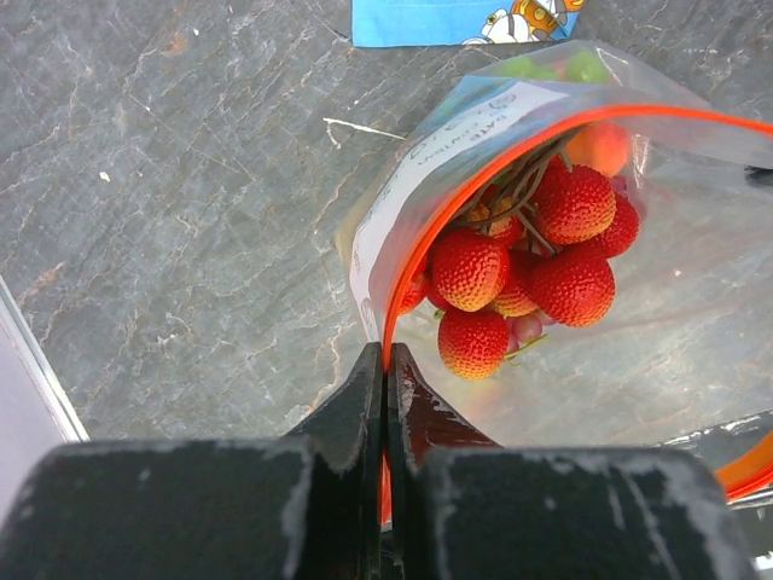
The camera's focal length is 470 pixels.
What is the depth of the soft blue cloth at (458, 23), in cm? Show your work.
Physical span ≈ 15.3 cm
Endpoints: (353, 23), (574, 23)
Span in pixels = 574 − 353 = 221 px
Distance from the camera = focal length × physical span ÷ span in pixels = 470 × 15.3 ÷ 221 = 32.5 cm
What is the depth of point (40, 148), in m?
0.404
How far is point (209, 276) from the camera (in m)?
0.401
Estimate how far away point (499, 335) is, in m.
0.245
